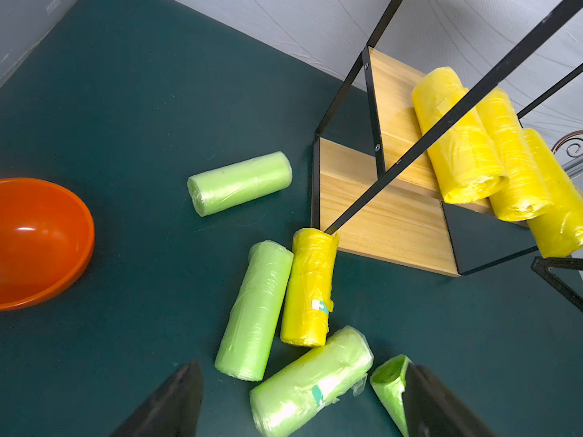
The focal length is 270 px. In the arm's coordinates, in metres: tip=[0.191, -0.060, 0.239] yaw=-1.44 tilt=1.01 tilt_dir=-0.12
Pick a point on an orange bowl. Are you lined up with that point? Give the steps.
Orange bowl: at (9, 234)
Spot straight below the gripper: (223, 383)
Gap right in the picture ≈ -0.217 m
Gap up in the picture ≈ 0.117 m
Picture right, in the arm's axes = (cos(yaw), sin(yaw)) = (cos(-1.44), sin(-1.44)) = (0.130, -0.991)
Picture up, in the arm's axes = (-sin(yaw), cos(yaw)) = (0.991, 0.130)
Move = gap right × picture right + gap up × picture up = -0.217 × (0.130, -0.991) + 0.117 × (0.991, 0.130) = (0.088, 0.230) m
Target = tip + move = (0.191, -0.060) + (0.088, 0.230) = (0.279, 0.170) m
Distance to move = √(0.088² + 0.230²) = 0.246 m
Lined up (within 0.02 m)? 0.246 ≥ 0.02, so no
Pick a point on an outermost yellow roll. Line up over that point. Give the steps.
Outermost yellow roll: at (315, 246)
Spot straight below the gripper: (223, 383)
Gap right in the picture ≈ 0.088 m
Gap up in the picture ≈ 0.143 m
Picture right, in the arm's axes = (cos(yaw), sin(yaw)) = (cos(-1.44), sin(-1.44)) = (0.130, -0.991)
Picture up, in the arm's axes = (-sin(yaw), cos(yaw)) = (0.991, 0.130)
Move = gap right × picture right + gap up × picture up = 0.088 × (0.130, -0.991) + 0.143 × (0.991, 0.130) = (0.153, -0.069) m
Target = tip + move = (0.191, -0.060) + (0.153, -0.069) = (0.344, -0.129) m
Distance to move = √(0.153² + (-0.069)²) = 0.168 m
Lined up before the move (within 0.02 m)? 0.168 ≥ 0.02, so no
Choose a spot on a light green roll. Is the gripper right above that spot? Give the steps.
Light green roll: at (290, 397)
Spot straight below the gripper: (223, 383)
Gap right in the picture ≈ 0.061 m
Gap up in the picture ≈ -0.011 m
Picture right, in the arm's axes = (cos(yaw), sin(yaw)) = (cos(-1.44), sin(-1.44)) = (0.130, -0.991)
Picture up, in the arm's axes = (-sin(yaw), cos(yaw)) = (0.991, 0.130)
Move = gap right × picture right + gap up × picture up = 0.061 × (0.130, -0.991) + (-0.011) × (0.991, 0.130) = (-0.003, -0.062) m
Target = tip + move = (0.191, -0.060) + (-0.003, -0.062) = (0.188, -0.122) m
Distance to move = √((-0.003)² + (-0.062)²) = 0.062 m
Lined up (within 0.02 m)? 0.062 ≥ 0.02, so no
